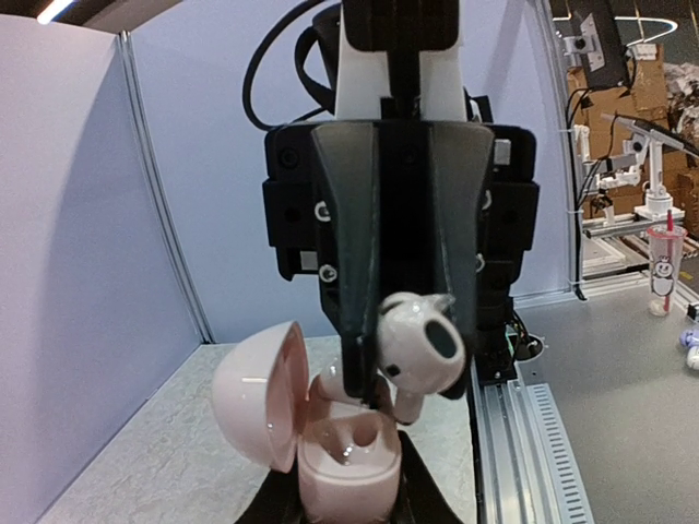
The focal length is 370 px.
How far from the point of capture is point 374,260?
0.07 metres

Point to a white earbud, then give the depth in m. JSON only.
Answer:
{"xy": [424, 345], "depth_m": 0.053}

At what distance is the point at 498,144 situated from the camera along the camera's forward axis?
12.2 cm

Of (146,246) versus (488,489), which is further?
(146,246)

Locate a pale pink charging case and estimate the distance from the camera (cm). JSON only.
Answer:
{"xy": [347, 463], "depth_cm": 6.4}

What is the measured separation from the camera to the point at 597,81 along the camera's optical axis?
23.99 inches

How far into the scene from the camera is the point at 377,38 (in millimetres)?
100

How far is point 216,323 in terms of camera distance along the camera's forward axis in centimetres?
104.8

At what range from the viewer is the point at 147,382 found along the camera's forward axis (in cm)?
79.0

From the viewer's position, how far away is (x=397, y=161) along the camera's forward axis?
0.377ft

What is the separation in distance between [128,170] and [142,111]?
0.593 ft

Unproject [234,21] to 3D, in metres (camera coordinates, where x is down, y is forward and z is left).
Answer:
(-0.571, 0.750, 0.273)

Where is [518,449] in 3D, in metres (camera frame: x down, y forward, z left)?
(0.267, 0.432, -0.238)

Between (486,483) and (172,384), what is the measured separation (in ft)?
2.39

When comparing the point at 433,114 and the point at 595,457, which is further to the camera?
the point at 595,457

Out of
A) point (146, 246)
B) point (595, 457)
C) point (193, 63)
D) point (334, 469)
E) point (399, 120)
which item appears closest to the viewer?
point (334, 469)

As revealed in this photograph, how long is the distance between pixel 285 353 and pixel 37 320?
0.74 m

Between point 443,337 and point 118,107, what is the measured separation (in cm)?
105.3

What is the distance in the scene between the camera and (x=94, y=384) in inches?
24.96
